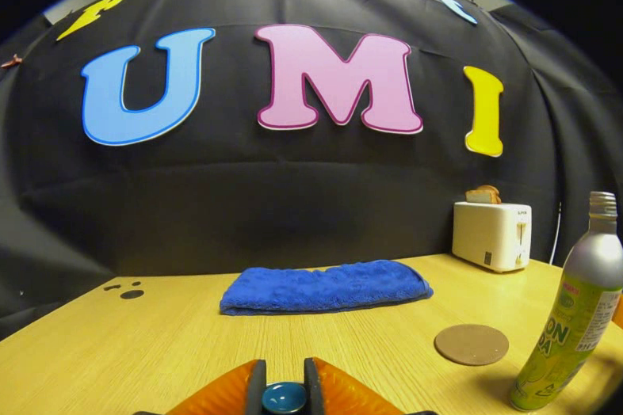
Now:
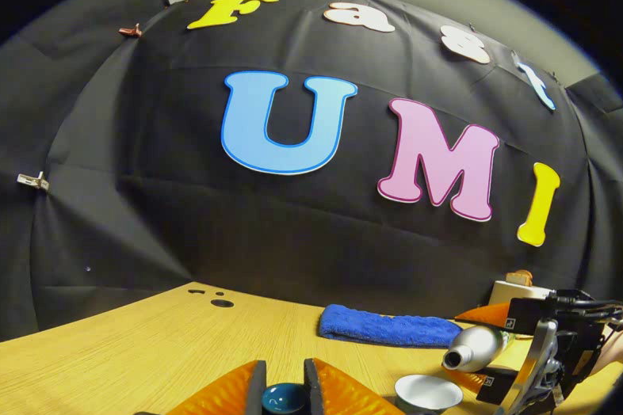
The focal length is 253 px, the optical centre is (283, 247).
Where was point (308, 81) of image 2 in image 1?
[160, 41]
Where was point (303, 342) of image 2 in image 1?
[198, 325]
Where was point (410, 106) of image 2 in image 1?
[282, 29]
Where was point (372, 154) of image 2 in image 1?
[245, 89]
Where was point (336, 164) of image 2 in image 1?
[203, 110]
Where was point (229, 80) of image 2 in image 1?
[85, 69]
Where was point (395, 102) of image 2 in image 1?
[263, 30]
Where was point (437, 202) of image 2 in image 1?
[342, 120]
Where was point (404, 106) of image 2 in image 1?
[274, 31]
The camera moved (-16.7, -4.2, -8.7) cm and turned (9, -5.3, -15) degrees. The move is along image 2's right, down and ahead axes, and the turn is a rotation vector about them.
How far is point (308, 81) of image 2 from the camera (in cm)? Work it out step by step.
Match in image 1: (160, 41)
Lens distortion: too large to triangulate
Estimated depth: about 52.0 cm
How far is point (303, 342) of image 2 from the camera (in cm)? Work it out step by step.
Match in image 1: (198, 325)
Lens distortion: too large to triangulate
Estimated depth: about 42.3 cm
